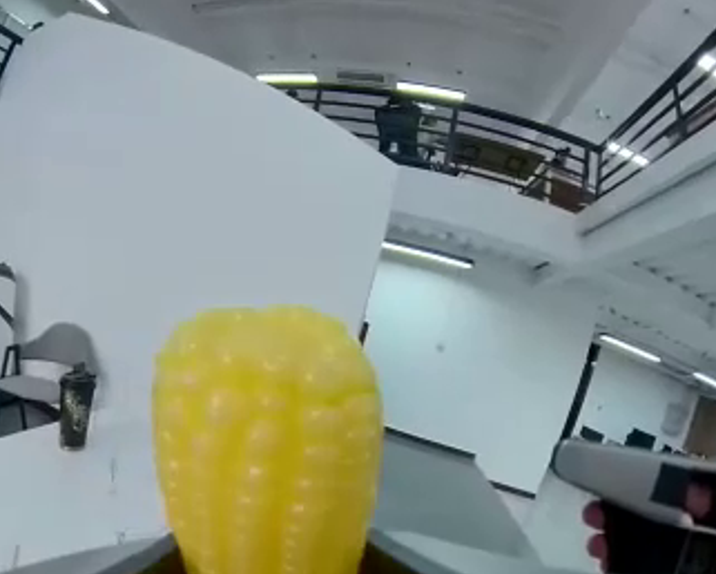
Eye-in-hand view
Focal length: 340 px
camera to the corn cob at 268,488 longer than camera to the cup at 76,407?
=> No
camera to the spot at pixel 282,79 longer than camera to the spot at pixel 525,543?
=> Yes
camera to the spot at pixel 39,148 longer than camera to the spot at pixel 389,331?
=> No
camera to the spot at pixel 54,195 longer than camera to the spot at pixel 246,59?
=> No
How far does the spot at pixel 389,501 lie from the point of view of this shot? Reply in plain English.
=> 2.23 metres.
